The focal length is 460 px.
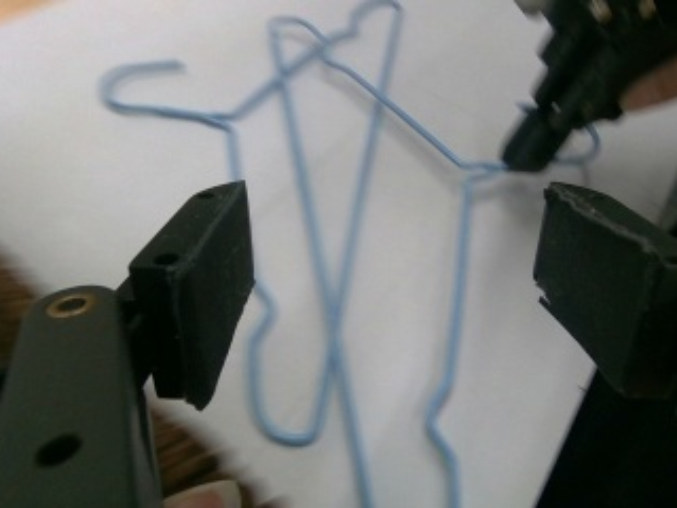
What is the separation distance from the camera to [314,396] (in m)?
0.212

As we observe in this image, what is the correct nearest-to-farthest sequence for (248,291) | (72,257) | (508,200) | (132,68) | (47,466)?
(47,466), (248,291), (72,257), (508,200), (132,68)

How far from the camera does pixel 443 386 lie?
21.6 centimetres

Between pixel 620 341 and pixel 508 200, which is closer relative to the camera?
pixel 620 341

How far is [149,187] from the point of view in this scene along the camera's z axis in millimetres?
283

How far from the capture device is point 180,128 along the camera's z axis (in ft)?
1.035

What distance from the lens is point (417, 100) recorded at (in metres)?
0.344

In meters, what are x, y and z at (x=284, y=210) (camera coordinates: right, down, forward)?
(-0.032, -0.026, 0.277)

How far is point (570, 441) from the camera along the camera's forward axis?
0.202 m

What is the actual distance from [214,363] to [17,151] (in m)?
0.287

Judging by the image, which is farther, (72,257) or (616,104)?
(72,257)

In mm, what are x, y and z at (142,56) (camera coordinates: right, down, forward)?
(-151, -154, 362)

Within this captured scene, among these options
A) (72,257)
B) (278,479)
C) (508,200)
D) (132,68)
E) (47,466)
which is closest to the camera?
(47,466)

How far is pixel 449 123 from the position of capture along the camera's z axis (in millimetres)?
330

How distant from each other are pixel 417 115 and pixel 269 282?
0.571ft

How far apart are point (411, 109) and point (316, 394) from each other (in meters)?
0.223

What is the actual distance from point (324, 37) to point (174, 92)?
137 mm

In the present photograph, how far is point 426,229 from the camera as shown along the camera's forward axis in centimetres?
27.2

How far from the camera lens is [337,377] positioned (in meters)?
0.217

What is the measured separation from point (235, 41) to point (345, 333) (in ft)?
0.903

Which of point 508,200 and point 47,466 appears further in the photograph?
point 508,200

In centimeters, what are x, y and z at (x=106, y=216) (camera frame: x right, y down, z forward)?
(-13.2, -2.1, 26.9)

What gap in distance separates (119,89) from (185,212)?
293 mm
